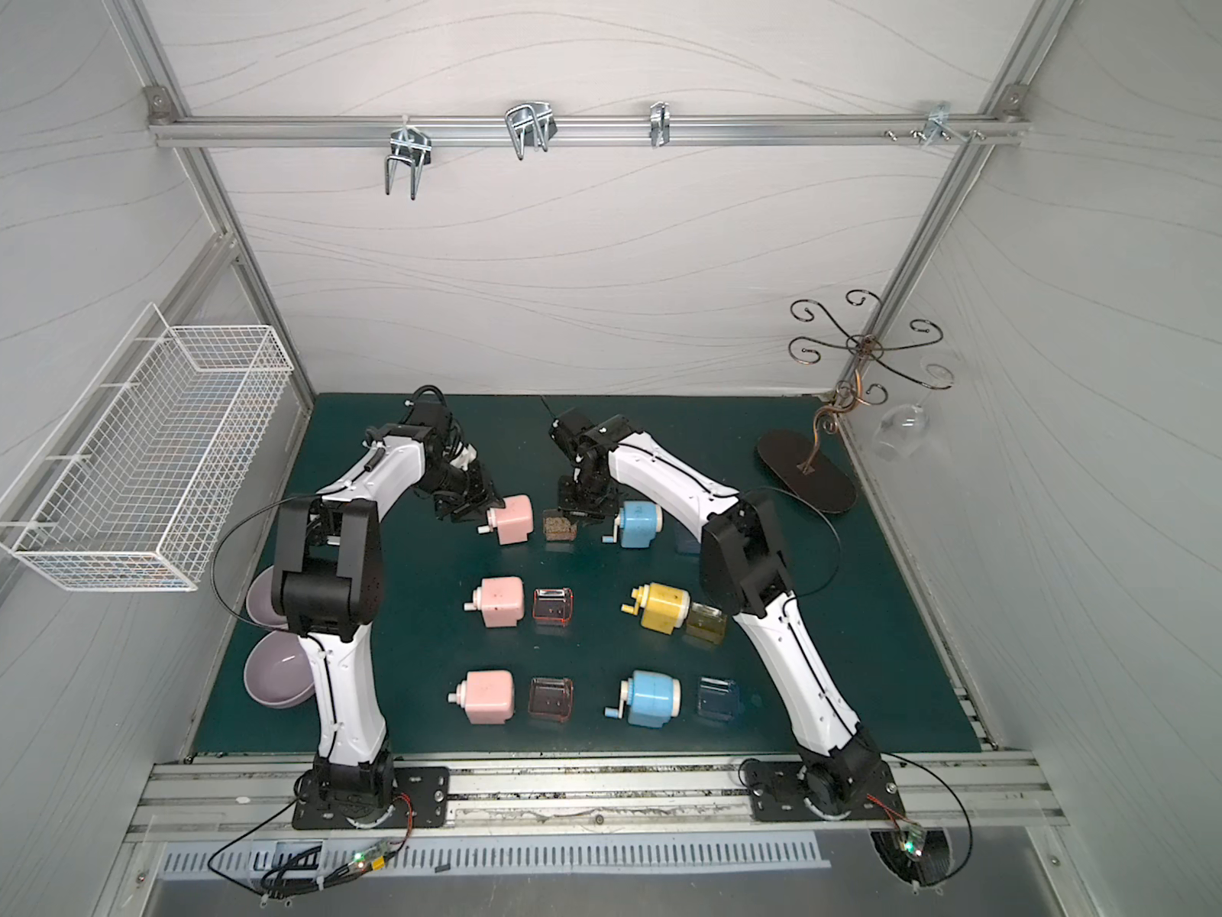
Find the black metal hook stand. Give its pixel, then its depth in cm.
(818, 478), 107.7 cm
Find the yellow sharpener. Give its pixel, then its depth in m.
(664, 609), 0.852 m
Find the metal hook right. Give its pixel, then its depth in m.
(938, 124), 0.780 m
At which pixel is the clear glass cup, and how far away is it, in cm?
(899, 429), 89.5 cm
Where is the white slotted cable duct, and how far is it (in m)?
(670, 853), 0.712 m
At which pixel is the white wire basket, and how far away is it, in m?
(137, 474), 0.706 m
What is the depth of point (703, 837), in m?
0.724
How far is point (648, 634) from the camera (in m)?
0.903
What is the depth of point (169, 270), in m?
0.826
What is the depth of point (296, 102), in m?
0.814
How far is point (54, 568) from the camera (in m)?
0.568
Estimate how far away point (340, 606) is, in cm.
54.0
